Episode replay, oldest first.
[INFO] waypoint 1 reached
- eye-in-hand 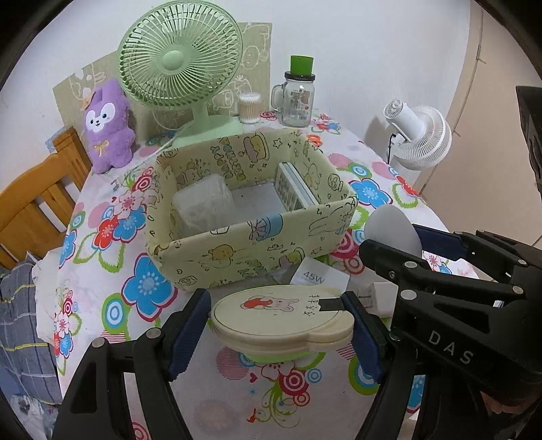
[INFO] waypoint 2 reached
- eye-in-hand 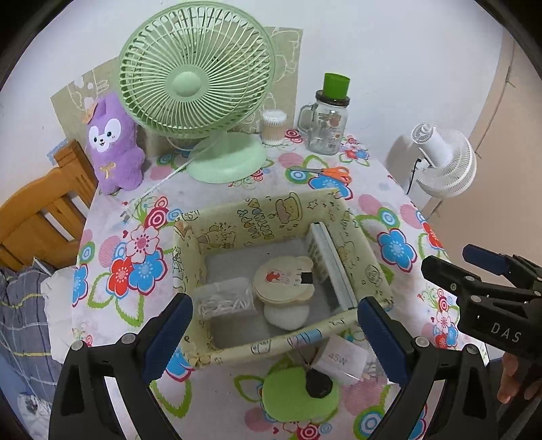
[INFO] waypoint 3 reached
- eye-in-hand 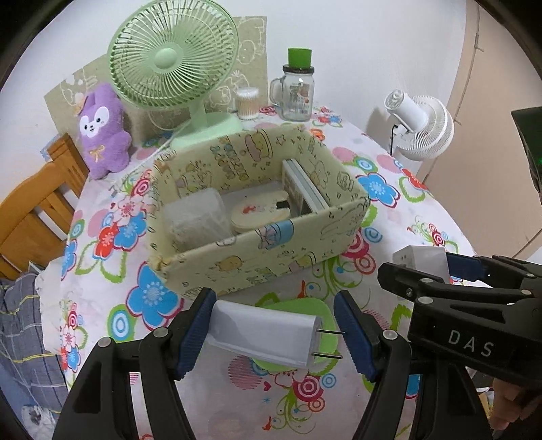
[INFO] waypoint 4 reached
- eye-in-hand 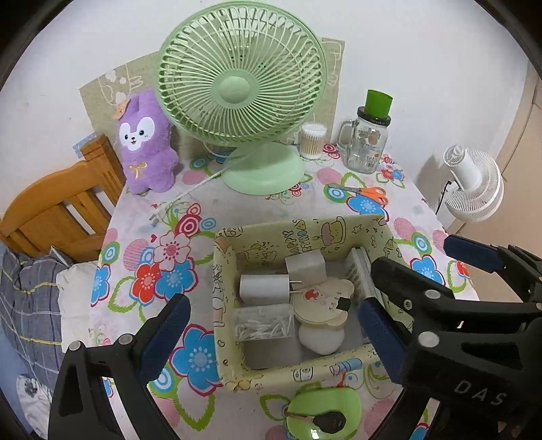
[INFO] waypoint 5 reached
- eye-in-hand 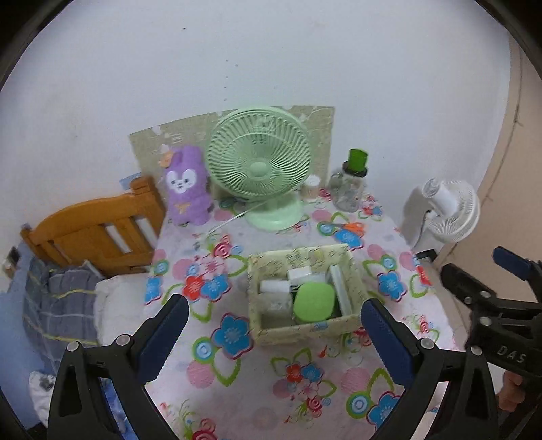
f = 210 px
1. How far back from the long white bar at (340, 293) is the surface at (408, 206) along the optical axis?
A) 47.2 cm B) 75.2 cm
A
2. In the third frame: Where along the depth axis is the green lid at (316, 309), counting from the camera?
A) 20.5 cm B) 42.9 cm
A
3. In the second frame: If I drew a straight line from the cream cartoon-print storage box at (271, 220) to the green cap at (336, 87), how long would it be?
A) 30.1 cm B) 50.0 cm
A
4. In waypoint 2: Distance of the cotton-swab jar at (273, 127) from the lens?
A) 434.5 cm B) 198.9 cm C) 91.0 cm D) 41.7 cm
D
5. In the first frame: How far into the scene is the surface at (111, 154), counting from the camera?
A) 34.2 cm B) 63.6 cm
A
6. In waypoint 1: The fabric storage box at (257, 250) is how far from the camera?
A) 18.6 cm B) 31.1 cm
A
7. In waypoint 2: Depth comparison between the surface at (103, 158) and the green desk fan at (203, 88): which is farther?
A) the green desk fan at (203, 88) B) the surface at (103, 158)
B
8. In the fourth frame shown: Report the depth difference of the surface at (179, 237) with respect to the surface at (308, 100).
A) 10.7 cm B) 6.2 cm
A
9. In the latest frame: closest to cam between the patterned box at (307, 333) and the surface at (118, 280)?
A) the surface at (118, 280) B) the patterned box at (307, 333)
B
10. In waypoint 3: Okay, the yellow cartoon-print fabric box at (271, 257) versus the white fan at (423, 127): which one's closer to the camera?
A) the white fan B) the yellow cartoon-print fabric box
B
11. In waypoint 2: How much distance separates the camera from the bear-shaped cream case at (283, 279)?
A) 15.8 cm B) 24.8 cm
B
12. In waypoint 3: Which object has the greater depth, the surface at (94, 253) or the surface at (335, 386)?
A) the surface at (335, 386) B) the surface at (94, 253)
B
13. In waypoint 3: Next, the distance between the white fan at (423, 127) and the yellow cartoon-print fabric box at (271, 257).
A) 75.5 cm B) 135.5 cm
A
